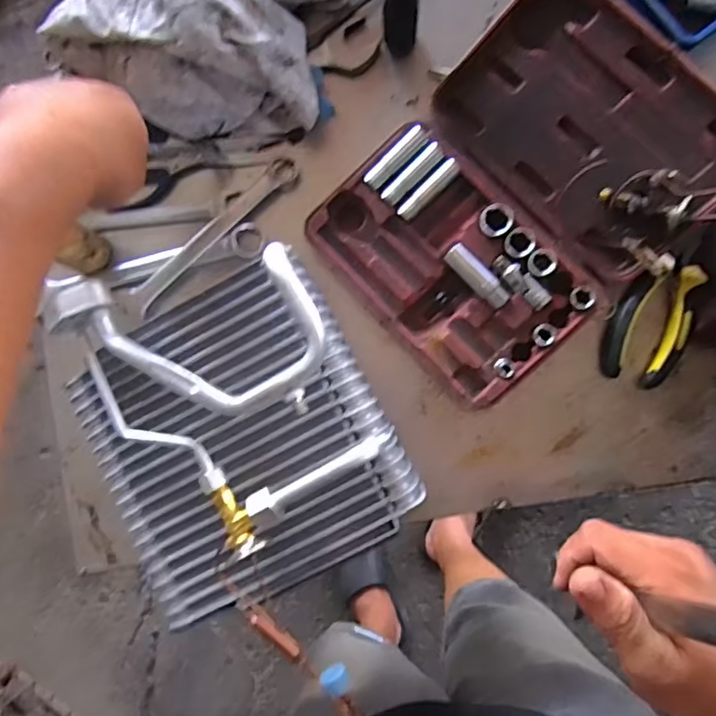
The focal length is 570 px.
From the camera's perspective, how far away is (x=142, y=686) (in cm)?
130.4

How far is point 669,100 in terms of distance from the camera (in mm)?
479

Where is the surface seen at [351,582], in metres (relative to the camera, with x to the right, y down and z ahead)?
(-0.019, 0.473, 1.217)

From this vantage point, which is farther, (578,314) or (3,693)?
(3,693)

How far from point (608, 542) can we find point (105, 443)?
37.6 centimetres

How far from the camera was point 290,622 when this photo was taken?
1.284 m

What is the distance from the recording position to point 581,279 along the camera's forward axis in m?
0.508

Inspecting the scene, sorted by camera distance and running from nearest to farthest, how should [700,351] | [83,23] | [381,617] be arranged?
[83,23] < [700,351] < [381,617]

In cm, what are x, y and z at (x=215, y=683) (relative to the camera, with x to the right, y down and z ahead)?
(-33.1, 75.3, 130.8)

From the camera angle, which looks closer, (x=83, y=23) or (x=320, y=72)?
(x=83, y=23)

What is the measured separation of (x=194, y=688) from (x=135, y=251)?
115.2cm

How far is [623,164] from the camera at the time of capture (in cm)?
49.3

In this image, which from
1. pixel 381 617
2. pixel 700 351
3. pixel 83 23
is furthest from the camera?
pixel 381 617

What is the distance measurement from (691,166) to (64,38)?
53.2cm

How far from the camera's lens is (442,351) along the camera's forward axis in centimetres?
51.2

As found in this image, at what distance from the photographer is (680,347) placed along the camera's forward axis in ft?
1.660

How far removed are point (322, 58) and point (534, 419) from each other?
386 millimetres

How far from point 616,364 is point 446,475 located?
6.90 inches

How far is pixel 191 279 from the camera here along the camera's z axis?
1.752 ft

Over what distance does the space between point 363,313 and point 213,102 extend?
0.750 feet

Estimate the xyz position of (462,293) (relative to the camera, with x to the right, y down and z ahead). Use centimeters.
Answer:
(9.4, -6.0, 53.5)

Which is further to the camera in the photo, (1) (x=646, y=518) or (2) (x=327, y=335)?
(1) (x=646, y=518)

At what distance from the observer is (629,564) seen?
34.1 centimetres
